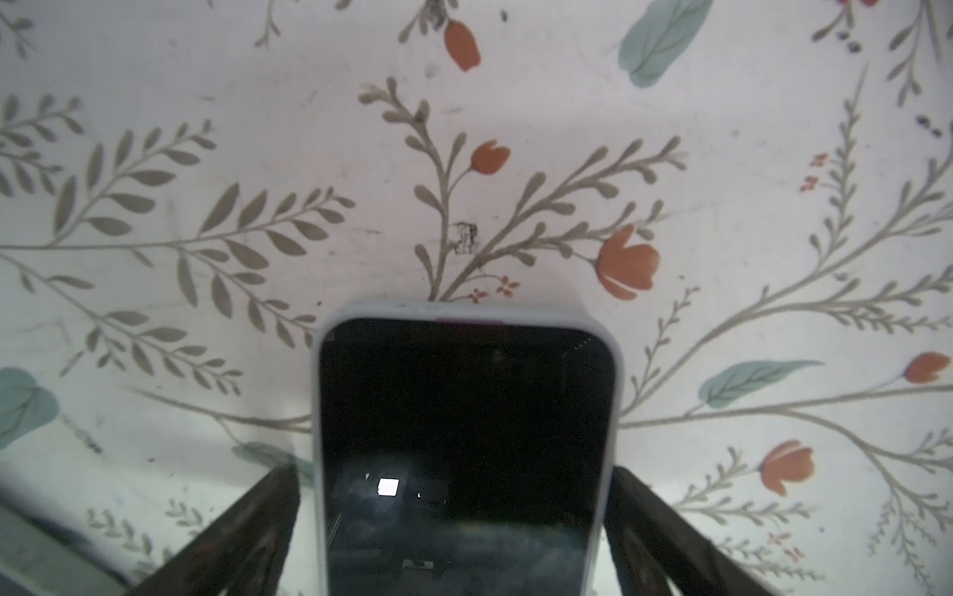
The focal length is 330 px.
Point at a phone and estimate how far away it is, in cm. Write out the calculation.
Pixel: (468, 400)
Opposite edges: (313, 448), (613, 448)
Apparent size = 613 - 313 = 300 px
Real size ~ 7.8 cm
Depth = focal length * real size / apparent size = 330 * 7.8 / 300 = 8.6 cm
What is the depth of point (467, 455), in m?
0.09
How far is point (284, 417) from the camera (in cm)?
9.5
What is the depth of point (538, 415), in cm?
8.5
